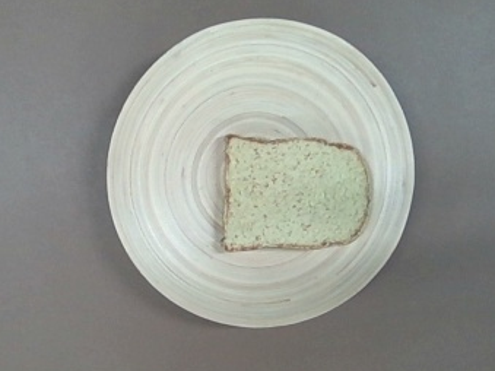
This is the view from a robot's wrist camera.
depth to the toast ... 561 millimeters
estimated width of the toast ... 141 millimeters
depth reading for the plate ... 575 millimeters
